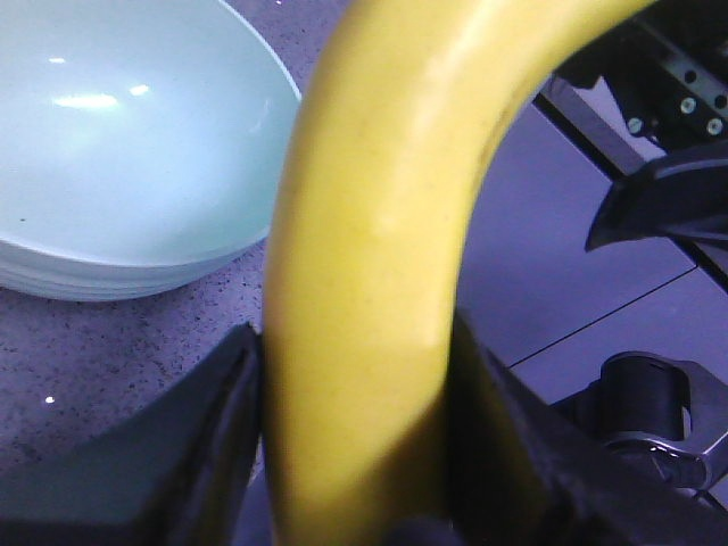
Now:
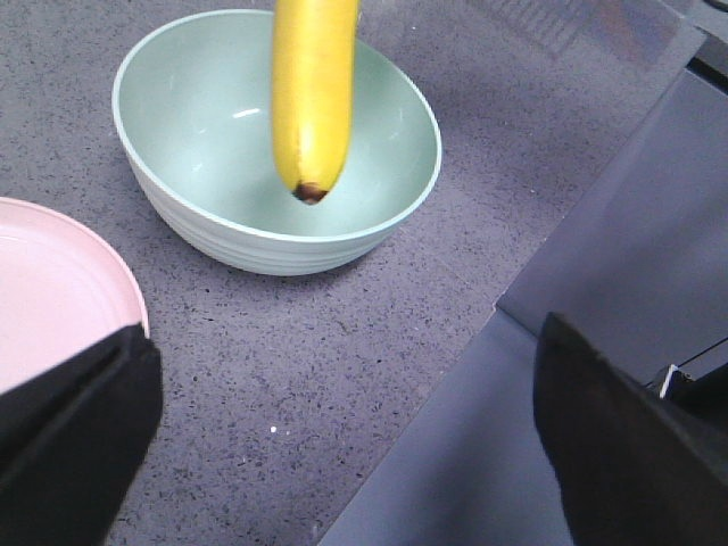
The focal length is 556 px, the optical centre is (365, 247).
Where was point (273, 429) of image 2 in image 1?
hidden
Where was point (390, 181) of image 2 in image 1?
[243, 183]
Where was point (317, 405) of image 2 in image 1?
hidden
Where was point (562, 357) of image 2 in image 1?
on the gripper
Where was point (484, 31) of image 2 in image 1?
hidden
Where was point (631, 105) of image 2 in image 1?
hidden
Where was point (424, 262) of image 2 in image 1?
hidden
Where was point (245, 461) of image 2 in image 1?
out of view
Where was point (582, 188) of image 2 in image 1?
hidden
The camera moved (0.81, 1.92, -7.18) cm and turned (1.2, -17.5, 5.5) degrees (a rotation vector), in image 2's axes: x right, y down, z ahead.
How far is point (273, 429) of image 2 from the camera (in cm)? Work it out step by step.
In image 1: hidden, so can't triangulate
Depth ≈ 31.8 cm
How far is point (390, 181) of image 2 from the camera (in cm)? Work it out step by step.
In image 1: (243, 183)
Lens distortion: small
With the camera's turn undone = (243, 183) rotated by (-1.2, 17.5, -5.5) degrees = (410, 200)
Disparity in x = 410 − 390 = 20 px
Pixels from centre = 410 − 365 = 45 px
Depth = (focal length × move right − pixels from centre × move ahead) ÷ disparity = (556 × 0.81 − 45 × (-7.18)) ÷ 20 = (450.36 − (-323.1)) ÷ 20 = 773.46 ÷ 20 = 38.7 cm
